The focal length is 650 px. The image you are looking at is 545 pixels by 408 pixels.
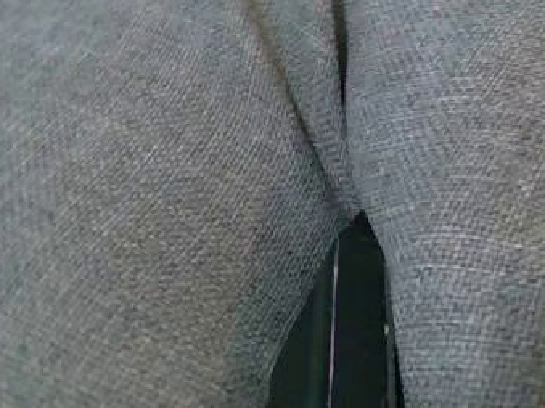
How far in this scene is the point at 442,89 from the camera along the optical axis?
81 mm

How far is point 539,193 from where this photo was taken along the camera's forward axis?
7.0 centimetres

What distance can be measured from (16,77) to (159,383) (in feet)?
0.168

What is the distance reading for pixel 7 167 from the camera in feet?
0.309

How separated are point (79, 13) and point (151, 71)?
0.019 meters

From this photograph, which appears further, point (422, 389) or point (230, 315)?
point (230, 315)

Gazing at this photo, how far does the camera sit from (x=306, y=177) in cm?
10.2

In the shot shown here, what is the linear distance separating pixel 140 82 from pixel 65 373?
0.140 feet

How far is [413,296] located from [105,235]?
0.042 meters

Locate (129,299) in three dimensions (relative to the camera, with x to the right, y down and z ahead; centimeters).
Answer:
(-1.8, 1.2, 8.7)

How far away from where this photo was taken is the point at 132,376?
0.083m

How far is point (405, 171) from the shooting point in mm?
80

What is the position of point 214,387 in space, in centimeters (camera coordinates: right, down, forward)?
(-0.7, 2.2, 8.5)

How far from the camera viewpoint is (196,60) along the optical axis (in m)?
0.105

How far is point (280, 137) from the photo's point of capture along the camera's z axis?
0.102m

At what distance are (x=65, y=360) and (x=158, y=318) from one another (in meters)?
0.011

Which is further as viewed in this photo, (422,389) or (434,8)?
(434,8)

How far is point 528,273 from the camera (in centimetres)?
6.5

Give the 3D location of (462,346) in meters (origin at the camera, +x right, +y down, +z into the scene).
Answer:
(0.019, 0.014, 0.064)

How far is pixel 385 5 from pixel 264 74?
0.073 ft

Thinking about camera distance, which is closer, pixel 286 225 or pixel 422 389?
pixel 422 389
